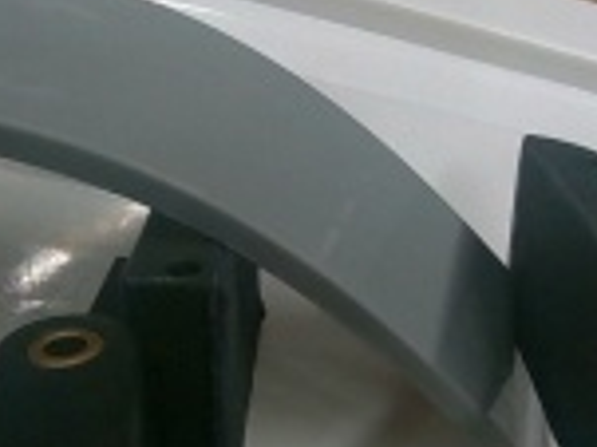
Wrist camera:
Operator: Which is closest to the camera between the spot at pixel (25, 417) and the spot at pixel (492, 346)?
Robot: the spot at pixel (25, 417)
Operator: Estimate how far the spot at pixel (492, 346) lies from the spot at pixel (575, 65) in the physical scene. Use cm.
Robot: 9.0 cm
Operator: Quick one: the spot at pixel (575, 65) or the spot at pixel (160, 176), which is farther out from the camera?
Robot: the spot at pixel (575, 65)
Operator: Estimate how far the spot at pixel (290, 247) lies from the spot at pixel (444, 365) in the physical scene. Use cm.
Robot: 2.2 cm
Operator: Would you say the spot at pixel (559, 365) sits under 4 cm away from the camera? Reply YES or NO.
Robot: NO
